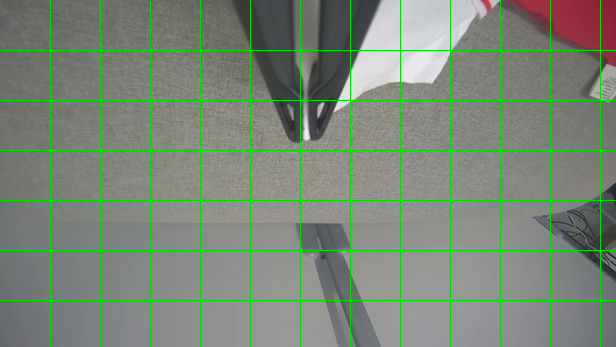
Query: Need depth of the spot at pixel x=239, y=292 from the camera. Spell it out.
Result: sixteen inches
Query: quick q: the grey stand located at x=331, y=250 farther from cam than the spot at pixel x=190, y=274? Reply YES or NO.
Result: YES
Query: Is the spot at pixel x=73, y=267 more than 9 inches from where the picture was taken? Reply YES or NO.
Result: YES
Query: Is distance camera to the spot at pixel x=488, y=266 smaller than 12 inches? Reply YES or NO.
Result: NO
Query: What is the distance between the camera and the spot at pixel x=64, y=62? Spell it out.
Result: five inches
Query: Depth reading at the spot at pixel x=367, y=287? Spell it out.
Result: nineteen inches
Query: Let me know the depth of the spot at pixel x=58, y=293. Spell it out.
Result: thirteen inches
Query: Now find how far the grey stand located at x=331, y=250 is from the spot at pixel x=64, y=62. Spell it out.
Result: twenty-one inches
